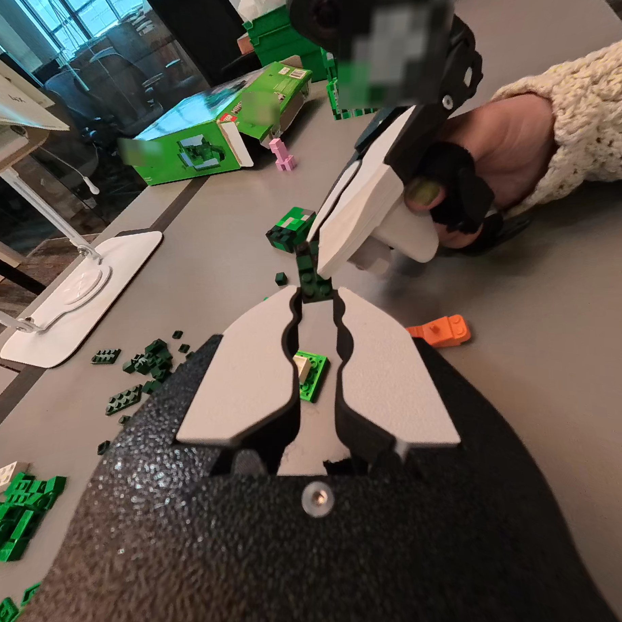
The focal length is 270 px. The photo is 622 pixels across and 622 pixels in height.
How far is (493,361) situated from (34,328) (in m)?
0.495

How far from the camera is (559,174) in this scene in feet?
0.545

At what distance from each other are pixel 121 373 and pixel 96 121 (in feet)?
12.610

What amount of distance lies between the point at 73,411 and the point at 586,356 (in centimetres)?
39.4

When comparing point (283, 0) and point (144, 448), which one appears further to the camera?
point (283, 0)

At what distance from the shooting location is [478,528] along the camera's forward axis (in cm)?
4.6

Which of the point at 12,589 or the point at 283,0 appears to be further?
the point at 283,0

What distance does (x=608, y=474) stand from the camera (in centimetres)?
11.6

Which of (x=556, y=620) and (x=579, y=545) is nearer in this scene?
(x=556, y=620)

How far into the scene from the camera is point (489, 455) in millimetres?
60

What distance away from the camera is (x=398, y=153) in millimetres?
118

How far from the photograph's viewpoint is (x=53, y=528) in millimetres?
196

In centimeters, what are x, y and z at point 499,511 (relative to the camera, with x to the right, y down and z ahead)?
(3.6, 3.8, 5.1)

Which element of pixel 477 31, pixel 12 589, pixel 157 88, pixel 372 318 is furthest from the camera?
pixel 157 88

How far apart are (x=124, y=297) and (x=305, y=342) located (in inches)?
10.76

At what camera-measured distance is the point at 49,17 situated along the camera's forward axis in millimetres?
3993

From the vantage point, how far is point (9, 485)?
22.4 centimetres

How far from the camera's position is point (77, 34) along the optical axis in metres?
4.076

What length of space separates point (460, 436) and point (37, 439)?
0.355 meters

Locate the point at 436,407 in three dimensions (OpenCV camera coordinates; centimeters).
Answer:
(3.3, 2.5, 7.0)

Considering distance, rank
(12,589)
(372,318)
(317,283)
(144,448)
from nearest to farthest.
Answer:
(144,448), (372,318), (317,283), (12,589)

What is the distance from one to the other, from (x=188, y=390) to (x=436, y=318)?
6.43 inches

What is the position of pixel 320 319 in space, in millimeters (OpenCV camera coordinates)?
(8, 7, 220)
